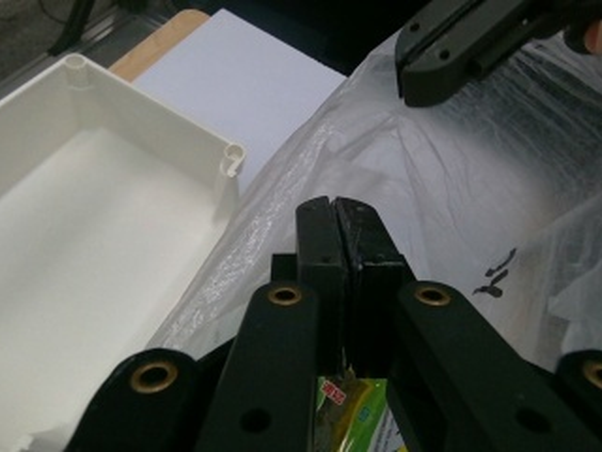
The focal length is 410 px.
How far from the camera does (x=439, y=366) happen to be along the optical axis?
6.0cm

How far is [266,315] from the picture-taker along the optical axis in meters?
0.07

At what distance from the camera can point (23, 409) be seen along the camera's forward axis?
0.30 meters

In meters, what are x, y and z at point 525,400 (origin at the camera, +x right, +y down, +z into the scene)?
(0.029, 0.022, 0.053)

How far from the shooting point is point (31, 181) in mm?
383

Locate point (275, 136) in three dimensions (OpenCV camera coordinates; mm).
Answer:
(-31, -107, 489)

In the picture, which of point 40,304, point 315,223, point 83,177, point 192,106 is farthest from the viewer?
point 192,106

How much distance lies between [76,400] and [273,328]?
0.32m

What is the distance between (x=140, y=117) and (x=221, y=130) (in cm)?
10.0

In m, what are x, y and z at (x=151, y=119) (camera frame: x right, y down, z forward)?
(-0.145, -0.103, 0.392)

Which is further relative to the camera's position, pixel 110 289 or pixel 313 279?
pixel 110 289

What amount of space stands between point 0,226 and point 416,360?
16.05 inches

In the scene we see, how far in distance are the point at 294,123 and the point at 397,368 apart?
1.490ft

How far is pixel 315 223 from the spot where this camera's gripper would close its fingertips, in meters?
0.009

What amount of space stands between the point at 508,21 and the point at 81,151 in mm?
408

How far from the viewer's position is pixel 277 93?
523 millimetres

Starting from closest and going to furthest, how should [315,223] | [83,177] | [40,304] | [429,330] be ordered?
[429,330], [315,223], [40,304], [83,177]

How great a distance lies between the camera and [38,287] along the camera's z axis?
1.120ft

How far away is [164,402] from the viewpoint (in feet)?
0.18

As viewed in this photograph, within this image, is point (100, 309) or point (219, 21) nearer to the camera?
point (100, 309)

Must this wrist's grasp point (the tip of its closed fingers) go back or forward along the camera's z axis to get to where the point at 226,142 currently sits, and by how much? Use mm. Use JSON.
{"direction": "forward", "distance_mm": 259}

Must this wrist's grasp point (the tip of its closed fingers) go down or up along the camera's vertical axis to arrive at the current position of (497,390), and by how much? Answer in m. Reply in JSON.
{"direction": "down", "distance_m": 0.020}

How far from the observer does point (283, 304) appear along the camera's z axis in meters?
0.07

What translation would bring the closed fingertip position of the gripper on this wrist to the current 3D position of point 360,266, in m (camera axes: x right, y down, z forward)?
(0.005, 0.006, -0.029)

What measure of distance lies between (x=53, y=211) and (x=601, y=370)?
1.377 ft

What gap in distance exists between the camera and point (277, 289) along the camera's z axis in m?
0.08

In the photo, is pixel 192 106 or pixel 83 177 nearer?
pixel 83 177
